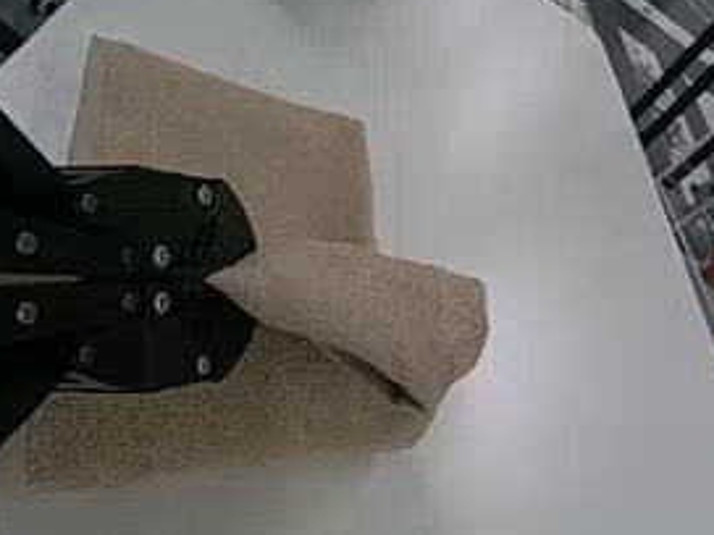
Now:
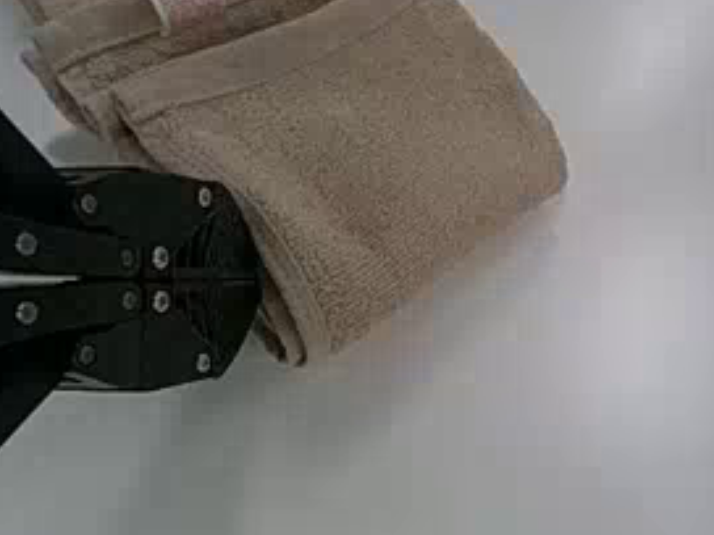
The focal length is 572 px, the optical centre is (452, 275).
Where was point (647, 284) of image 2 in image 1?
[545, 290]
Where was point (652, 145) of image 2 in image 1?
[530, 196]
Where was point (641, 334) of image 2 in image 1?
[549, 322]
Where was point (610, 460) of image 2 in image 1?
[547, 402]
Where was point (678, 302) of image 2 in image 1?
[567, 300]
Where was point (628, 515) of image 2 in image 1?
[565, 435]
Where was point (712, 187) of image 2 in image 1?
[573, 222]
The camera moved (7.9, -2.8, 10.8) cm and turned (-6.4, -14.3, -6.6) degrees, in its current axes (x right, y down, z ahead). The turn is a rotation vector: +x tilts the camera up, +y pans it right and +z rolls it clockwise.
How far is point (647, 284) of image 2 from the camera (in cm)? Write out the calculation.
Match in image 1: (545, 290)
Lens distortion: small
With the camera's turn undone = (545, 290) rotated by (6.4, 14.3, 6.6) degrees = (703, 245)
Disparity in x = 703 - 647 = 56 px
Pixels from centre = 703 - 452 = 251 px
Depth = (focal length * move right - pixels from centre * move ahead) / disparity = (572 * 7.9 - 251 * 10.8) / 56 = (4518.8 - 2710.8) / 56 = 1808 / 56 = 32.3 cm
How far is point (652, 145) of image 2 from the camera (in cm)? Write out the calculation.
Match in image 1: (530, 196)
Lens distortion: small
With the camera's turn undone = (530, 196) rotated by (6.4, 14.3, 6.6) degrees = (701, 140)
Disparity in x = 701 - 652 = 49 px
Pixels from centre = 701 - 452 = 249 px
Depth = (focal length * move right - pixels from centre * move ahead) / disparity = (572 * 7.9 - 249 * 10.8) / 49 = (4518.8 - 2689.2) / 49 = 1829.6 / 49 = 37.3 cm
